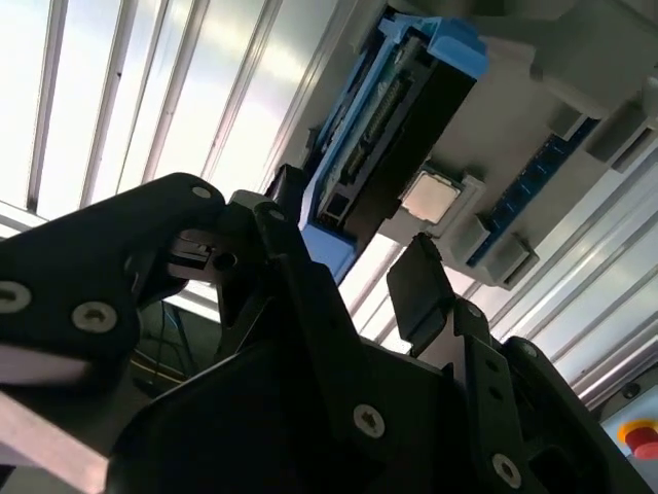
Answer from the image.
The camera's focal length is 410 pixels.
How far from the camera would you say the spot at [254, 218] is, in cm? 10.7cm
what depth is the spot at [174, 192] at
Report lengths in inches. 3.8in
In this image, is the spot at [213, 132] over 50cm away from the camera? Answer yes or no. no
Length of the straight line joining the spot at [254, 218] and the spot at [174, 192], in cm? 2.1cm
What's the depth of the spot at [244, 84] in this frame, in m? 0.274m
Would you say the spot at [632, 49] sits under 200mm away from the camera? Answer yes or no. yes
